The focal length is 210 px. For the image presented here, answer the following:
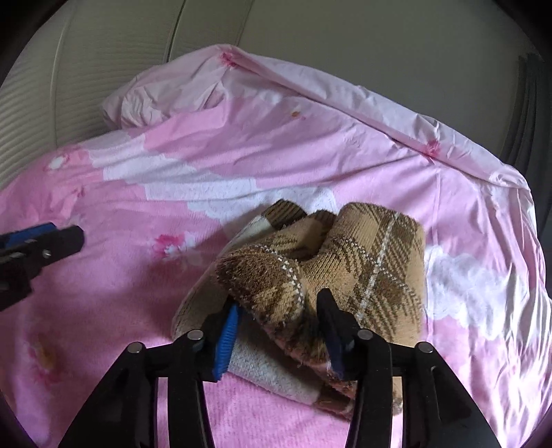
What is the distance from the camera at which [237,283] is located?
109mm

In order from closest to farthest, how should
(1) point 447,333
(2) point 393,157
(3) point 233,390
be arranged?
(3) point 233,390 → (1) point 447,333 → (2) point 393,157

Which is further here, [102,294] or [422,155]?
[422,155]

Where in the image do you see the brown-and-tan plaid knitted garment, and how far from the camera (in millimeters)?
[321, 272], 150 millimeters

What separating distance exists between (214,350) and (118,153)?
1.503 feet

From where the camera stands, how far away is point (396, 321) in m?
0.120

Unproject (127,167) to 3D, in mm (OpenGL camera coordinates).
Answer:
(-294, 137, -324)

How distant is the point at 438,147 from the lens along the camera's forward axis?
0.373 m

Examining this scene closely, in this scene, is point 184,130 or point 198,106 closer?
point 184,130

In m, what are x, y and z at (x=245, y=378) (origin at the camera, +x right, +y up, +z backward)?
(-0.024, -0.104, -0.130)

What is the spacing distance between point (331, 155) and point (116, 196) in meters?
0.388

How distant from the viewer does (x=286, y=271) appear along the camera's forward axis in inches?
4.34

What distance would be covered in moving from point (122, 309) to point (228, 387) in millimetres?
117

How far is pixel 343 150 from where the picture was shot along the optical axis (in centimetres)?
38.9

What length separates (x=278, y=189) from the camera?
319mm

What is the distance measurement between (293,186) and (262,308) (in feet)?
0.825

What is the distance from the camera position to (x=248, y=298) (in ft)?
0.341

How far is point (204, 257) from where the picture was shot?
0.765 feet
